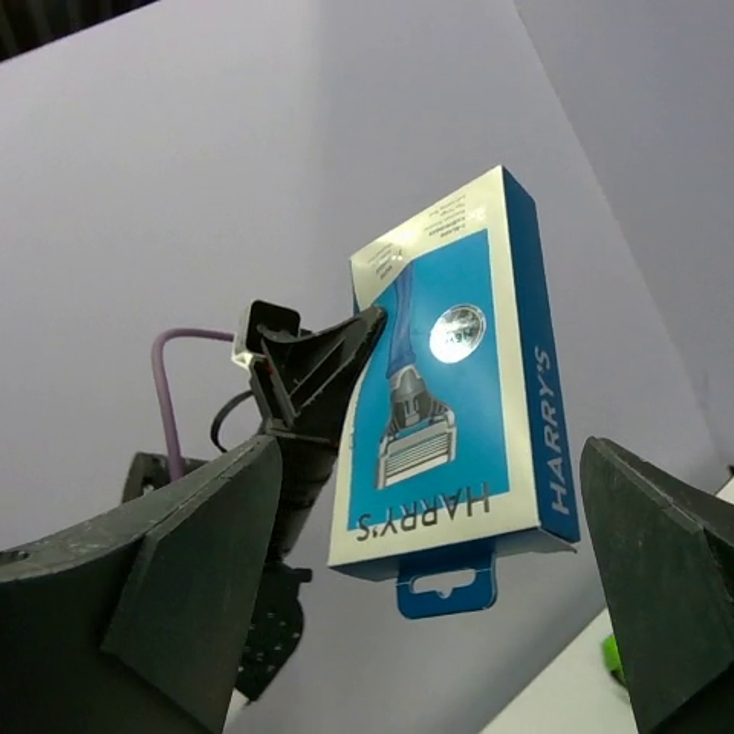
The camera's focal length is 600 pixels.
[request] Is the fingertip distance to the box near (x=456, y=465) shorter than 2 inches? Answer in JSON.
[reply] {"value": false}
